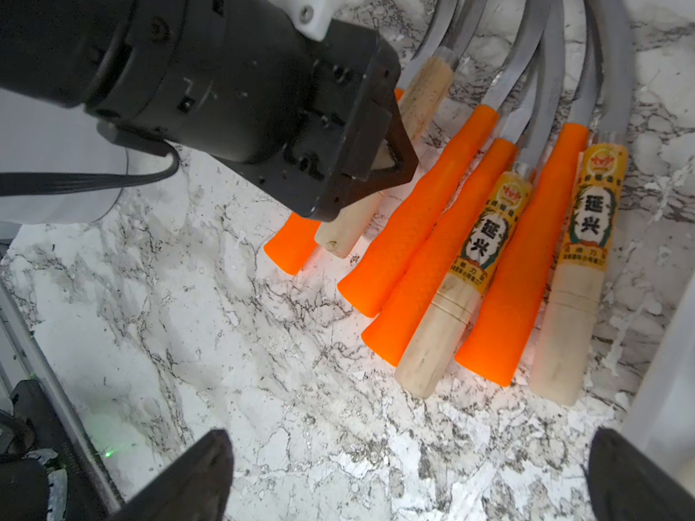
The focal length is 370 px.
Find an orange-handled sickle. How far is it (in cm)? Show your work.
Location: (388, 334)
Opposite edges: (377, 353), (499, 138)
Span in the image = sqrt((499 - 377)**2 + (353 - 138)**2) = 247 px
Actual span ~ 14.4 cm
Distance from the camera = focal length * actual span / span in the image = 370 * 14.4 / 247 = 21.6 cm
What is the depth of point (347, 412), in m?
0.24
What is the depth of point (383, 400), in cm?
23.3
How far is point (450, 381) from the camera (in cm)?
22.1
